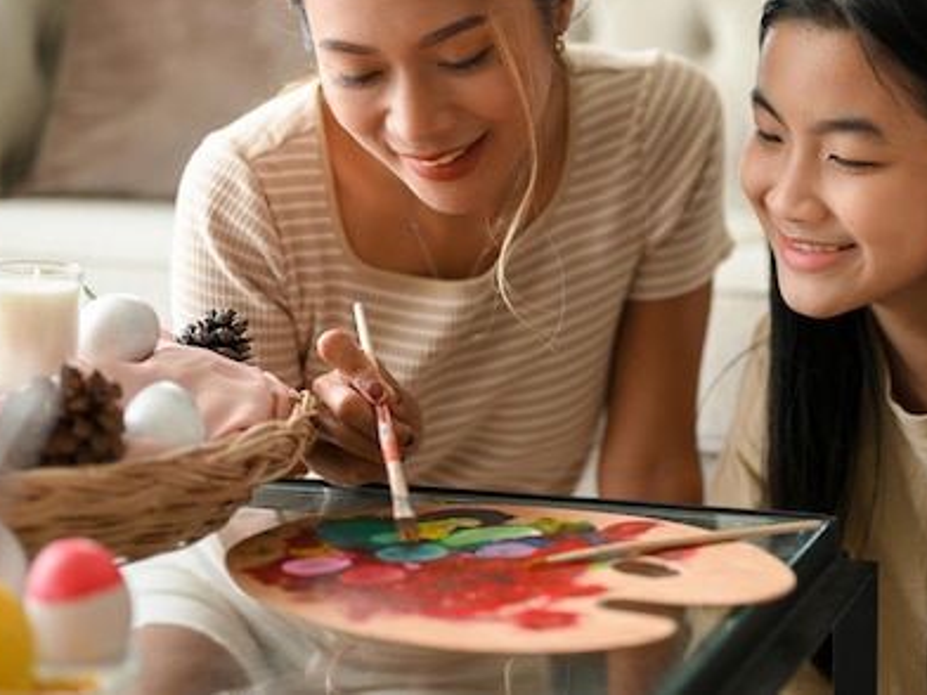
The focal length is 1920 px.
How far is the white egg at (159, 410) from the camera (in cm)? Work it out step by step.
Opposite edges: (123, 418), (203, 418)
Actual size: about 4.0 cm
Size in pixels = 203 - 123 = 80 px
Distance from the camera = focal length * actual size / size in pixels = 1920 * 4.0 / 80 = 96.0 cm
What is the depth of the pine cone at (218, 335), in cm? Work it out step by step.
Opposite edges: (178, 334), (251, 357)
Actual size: about 4.7 cm
Size in pixels = sqrt((251 - 178)^2 + (357 - 334)^2) = 77 px
Distance from the camera = focal length * actual size / size in pixels = 1920 * 4.7 / 77 = 117.2 cm
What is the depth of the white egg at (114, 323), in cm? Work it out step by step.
Opposite edges: (78, 327), (160, 327)
Actual size: about 4.5 cm
Size in pixels = 160 - 78 = 82 px
Distance from the camera = focal length * actual size / size in pixels = 1920 * 4.5 / 82 = 105.4 cm
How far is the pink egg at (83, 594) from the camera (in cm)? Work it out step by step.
Opposite edges: (77, 538), (77, 667)
Actual size: about 5.5 cm
Size in pixels = 667 - 538 = 129 px
Distance from the camera = focal length * actual size / size in pixels = 1920 * 5.5 / 129 = 81.9 cm
